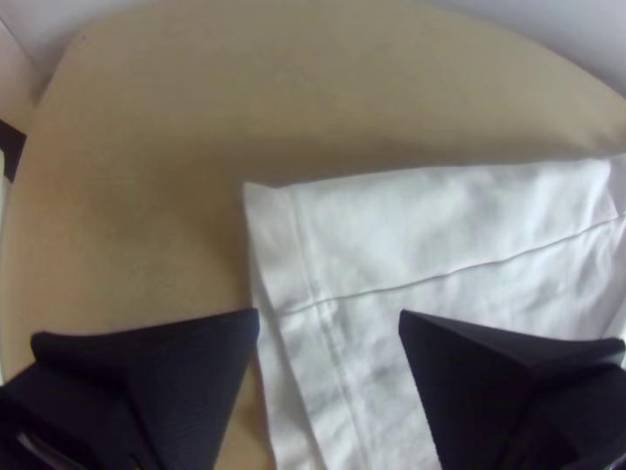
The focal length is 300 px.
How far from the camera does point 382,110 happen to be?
15.9 centimetres

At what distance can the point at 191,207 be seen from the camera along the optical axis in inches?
6.00

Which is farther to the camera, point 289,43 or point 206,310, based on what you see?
point 289,43

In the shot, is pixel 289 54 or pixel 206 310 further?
pixel 289 54

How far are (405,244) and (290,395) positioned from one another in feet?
0.310

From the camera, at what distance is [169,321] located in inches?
5.66

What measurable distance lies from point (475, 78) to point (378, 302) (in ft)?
0.530

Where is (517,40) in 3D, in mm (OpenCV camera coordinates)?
(172, -169, 170)

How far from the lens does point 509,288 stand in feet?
0.451

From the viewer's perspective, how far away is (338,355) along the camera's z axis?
5.39 inches

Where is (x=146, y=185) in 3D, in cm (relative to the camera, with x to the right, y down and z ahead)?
(-9.8, -2.9, 15.5)

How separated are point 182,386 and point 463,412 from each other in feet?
0.240

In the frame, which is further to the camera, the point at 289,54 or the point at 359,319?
the point at 289,54

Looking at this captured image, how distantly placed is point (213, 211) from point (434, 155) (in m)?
0.124

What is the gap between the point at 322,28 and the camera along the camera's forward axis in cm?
17.0

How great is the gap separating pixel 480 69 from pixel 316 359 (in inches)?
8.43

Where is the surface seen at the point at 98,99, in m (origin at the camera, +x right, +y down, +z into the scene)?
(-0.164, -0.103, 0.168)

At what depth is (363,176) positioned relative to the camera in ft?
0.451

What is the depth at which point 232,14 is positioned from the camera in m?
0.175

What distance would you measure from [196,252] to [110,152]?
97 mm

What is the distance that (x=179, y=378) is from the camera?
0.062 m
